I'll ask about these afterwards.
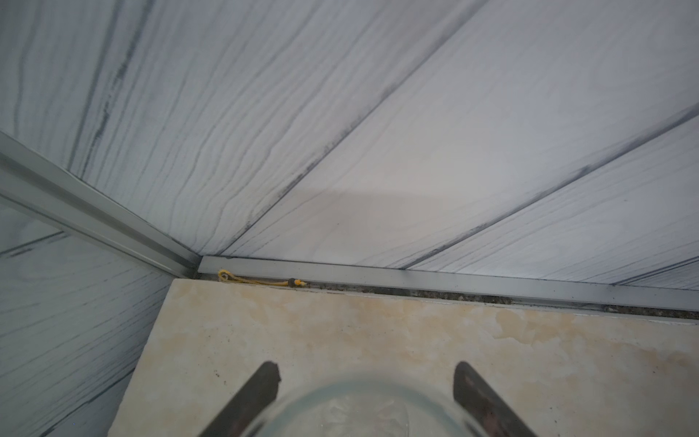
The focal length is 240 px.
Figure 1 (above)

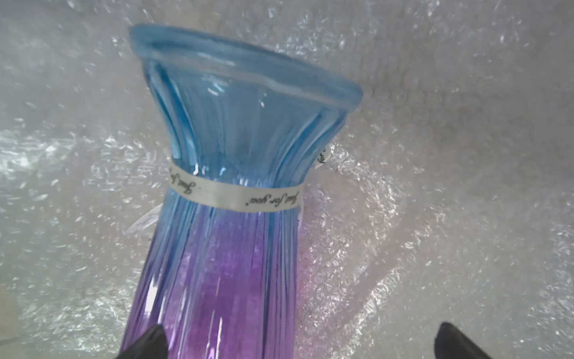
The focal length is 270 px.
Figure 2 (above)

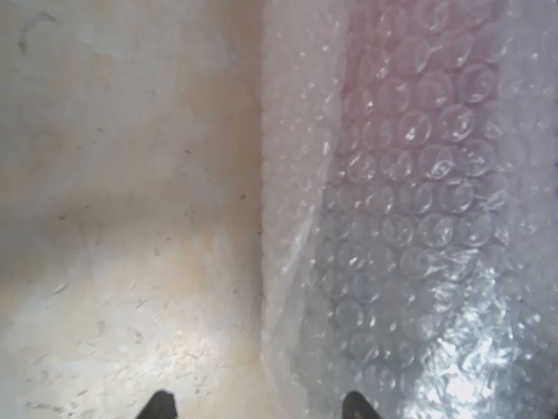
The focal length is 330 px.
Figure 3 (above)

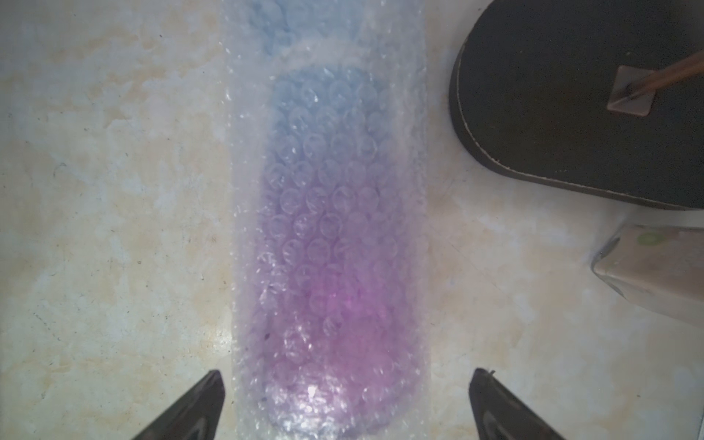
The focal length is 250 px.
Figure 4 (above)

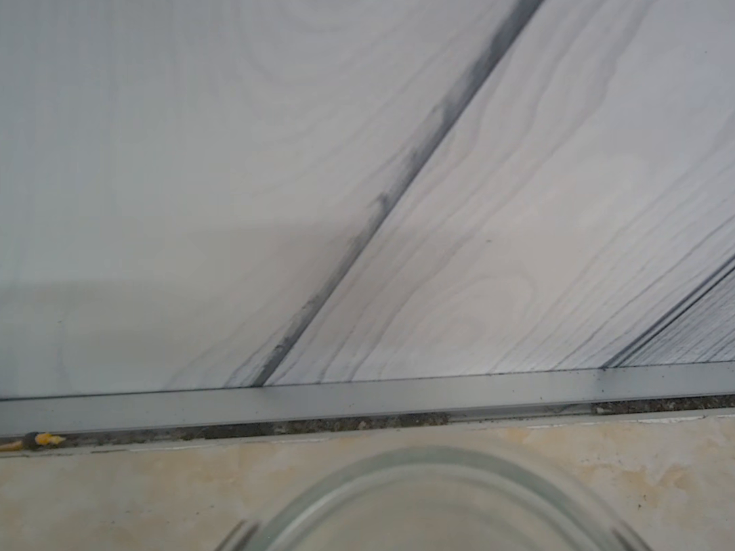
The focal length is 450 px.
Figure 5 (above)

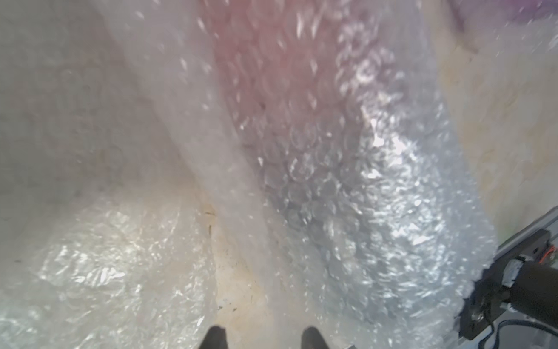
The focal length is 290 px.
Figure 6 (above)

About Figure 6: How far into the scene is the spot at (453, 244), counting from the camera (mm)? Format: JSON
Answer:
{"answer_mm": 133}
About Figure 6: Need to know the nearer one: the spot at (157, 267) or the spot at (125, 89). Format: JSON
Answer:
{"answer": "spot at (125, 89)"}
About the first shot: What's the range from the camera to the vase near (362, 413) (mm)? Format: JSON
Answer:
{"answer_mm": 215}
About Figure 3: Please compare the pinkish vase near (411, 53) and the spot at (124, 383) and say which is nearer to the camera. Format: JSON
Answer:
{"answer": "pinkish vase near (411, 53)"}
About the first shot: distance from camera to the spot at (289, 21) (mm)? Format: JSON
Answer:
{"answer_mm": 97}
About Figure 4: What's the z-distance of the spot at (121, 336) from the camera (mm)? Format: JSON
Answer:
{"answer_mm": 231}
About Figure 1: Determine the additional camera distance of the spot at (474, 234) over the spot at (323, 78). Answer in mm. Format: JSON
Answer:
{"answer_mm": 97}
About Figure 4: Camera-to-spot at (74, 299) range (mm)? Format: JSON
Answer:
{"answer_mm": 232}
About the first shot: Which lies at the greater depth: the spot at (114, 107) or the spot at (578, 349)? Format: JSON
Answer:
{"answer": "spot at (578, 349)"}
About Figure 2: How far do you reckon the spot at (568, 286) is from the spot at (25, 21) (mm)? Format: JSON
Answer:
{"answer_mm": 406}
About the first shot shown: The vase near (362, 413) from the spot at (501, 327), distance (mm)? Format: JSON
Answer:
{"answer_mm": 150}
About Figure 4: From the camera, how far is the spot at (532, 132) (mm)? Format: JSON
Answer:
{"answer_mm": 166}
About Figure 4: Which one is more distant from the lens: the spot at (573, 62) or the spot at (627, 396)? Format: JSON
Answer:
{"answer": "spot at (627, 396)"}
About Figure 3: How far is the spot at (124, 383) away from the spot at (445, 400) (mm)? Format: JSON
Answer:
{"answer_mm": 126}
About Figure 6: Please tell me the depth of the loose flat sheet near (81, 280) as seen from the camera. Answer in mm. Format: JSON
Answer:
{"answer_mm": 140}
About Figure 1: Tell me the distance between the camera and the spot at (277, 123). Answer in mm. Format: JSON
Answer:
{"answer_mm": 137}
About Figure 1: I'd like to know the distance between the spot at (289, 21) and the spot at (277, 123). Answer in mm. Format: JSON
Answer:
{"answer_mm": 49}
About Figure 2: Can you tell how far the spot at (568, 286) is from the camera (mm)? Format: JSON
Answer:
{"answer_mm": 179}
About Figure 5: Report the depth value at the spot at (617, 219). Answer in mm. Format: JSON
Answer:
{"answer_mm": 176}
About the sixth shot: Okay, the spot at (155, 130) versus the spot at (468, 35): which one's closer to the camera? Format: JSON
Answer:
{"answer": "spot at (155, 130)"}
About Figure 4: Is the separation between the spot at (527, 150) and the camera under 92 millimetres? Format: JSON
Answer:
{"answer": false}
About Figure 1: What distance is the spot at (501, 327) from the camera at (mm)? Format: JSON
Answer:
{"answer_mm": 236}
